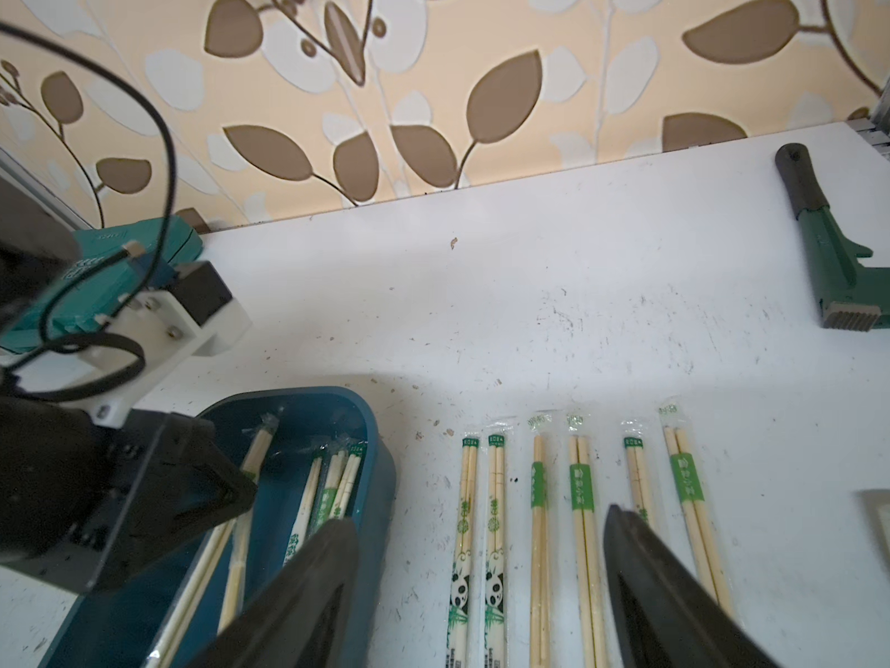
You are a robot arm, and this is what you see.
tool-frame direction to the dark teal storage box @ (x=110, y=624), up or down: down
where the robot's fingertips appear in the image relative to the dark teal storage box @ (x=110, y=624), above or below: above
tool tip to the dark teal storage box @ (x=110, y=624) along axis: 6.1 centimeters
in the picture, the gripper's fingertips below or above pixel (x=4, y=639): above
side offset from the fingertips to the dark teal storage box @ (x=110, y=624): 21.8 centimeters to the left
